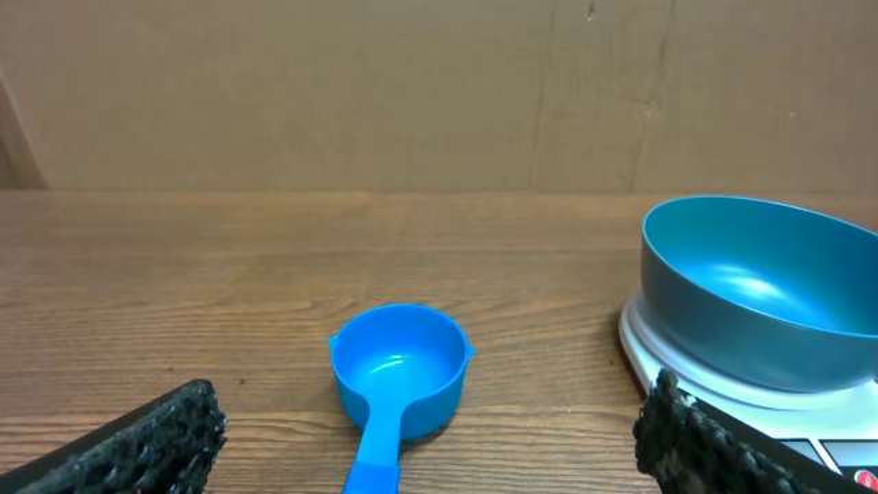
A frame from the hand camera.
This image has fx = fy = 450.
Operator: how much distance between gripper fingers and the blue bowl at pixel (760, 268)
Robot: 36.9 centimeters
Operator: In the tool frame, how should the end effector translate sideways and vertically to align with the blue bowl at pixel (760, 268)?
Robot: right: 25.9 centimeters / down: 10.0 centimeters
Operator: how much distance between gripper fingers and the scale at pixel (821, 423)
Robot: 29.9 centimeters
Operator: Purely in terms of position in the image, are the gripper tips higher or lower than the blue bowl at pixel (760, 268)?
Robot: lower
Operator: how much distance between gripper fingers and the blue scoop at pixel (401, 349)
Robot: 23.7 centimeters
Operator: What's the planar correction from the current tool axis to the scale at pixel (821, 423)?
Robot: right: 23.2 centimeters / down: 14.2 centimeters
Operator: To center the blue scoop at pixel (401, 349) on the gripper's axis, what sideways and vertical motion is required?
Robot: left: 2.9 centimeters / down: 13.8 centimeters
